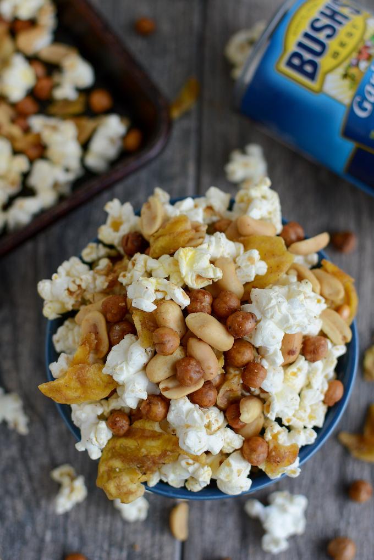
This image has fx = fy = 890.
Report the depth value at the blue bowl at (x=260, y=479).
0.348m
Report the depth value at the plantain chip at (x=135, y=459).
0.333m
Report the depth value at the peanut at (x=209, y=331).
0.319m
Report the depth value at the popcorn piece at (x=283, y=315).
0.326m
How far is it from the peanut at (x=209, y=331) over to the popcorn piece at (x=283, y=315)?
0.029m
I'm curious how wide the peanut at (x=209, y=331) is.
0.009m
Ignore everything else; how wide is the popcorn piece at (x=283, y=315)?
0.029m
